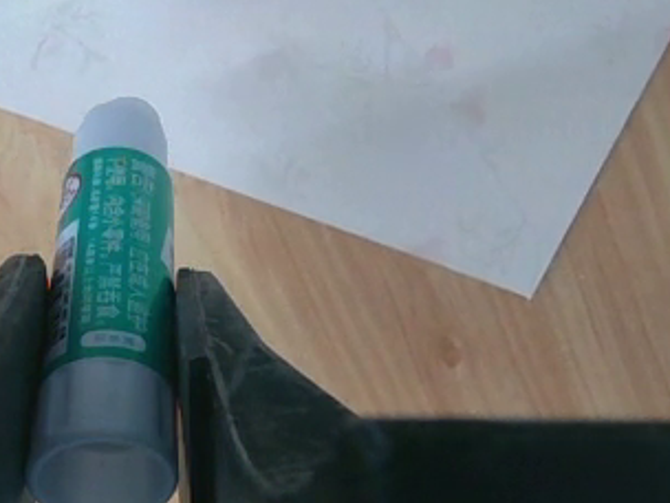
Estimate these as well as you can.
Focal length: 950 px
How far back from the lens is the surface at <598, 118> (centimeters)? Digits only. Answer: 23
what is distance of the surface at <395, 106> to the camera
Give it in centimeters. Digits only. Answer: 23
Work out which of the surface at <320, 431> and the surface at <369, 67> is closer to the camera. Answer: surface at <320, 431>
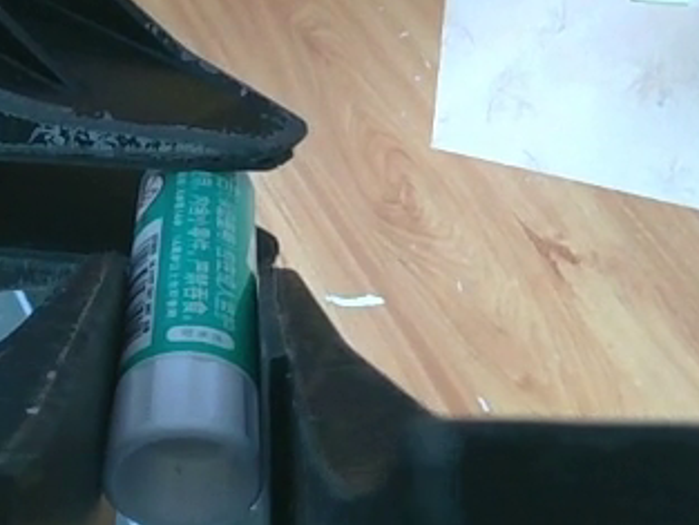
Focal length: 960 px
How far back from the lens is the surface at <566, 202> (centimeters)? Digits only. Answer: 35
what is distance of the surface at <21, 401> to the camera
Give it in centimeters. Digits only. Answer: 9
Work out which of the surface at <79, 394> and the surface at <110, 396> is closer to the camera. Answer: surface at <79, 394>
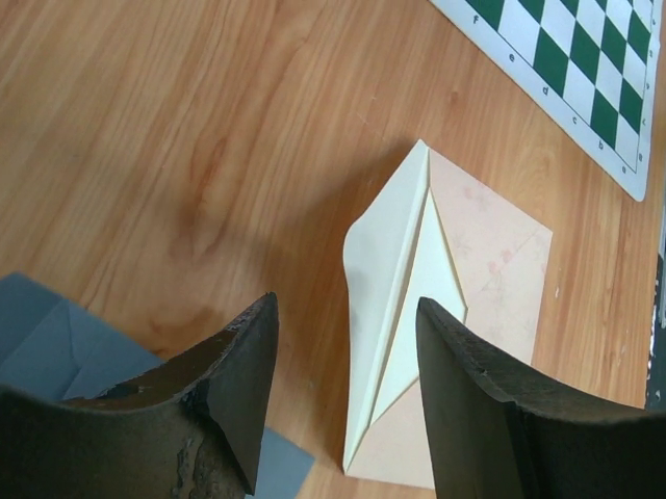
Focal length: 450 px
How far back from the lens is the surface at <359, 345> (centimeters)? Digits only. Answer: 20
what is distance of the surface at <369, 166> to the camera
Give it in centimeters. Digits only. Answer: 21
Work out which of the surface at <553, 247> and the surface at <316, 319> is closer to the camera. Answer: surface at <316, 319>
